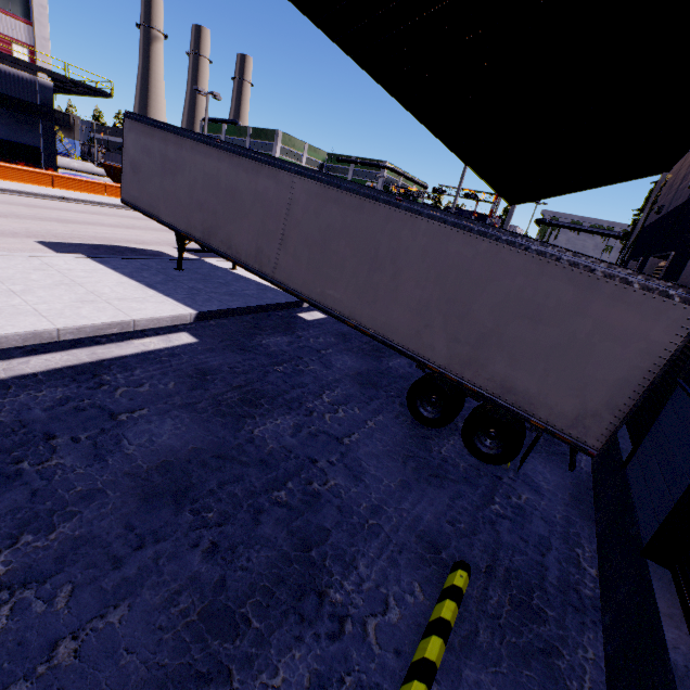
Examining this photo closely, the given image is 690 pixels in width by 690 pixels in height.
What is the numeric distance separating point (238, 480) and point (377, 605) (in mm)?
2280

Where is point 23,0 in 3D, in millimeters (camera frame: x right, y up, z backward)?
(-23685, 25393, -25533)

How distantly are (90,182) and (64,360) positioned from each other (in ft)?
90.6

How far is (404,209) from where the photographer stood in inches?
261

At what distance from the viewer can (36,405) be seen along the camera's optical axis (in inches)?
195

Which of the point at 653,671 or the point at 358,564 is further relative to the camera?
the point at 358,564

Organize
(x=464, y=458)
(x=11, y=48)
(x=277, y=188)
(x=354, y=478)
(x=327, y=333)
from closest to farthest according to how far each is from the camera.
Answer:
(x=354, y=478) < (x=464, y=458) < (x=277, y=188) < (x=327, y=333) < (x=11, y=48)

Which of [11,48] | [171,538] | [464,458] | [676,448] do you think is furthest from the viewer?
[11,48]

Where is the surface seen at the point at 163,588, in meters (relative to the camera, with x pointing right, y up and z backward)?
(-1.75, -2.35, -3.35)

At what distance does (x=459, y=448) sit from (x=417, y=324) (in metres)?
2.61

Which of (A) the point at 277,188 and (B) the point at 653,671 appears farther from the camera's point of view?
(A) the point at 277,188

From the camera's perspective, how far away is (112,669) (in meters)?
2.76

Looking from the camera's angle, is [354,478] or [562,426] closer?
[354,478]

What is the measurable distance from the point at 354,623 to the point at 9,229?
54.1 ft

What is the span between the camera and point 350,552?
13.9 ft

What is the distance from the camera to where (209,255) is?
16027 millimetres

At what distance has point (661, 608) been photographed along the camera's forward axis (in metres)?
3.13

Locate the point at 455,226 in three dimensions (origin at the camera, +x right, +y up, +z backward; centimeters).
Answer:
(196, 212, -618)

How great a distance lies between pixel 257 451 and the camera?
5326mm

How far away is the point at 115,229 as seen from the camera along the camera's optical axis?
1681cm

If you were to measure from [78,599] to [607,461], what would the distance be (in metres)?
7.79

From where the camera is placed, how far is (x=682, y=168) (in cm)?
1234

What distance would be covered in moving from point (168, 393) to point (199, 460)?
1696 millimetres
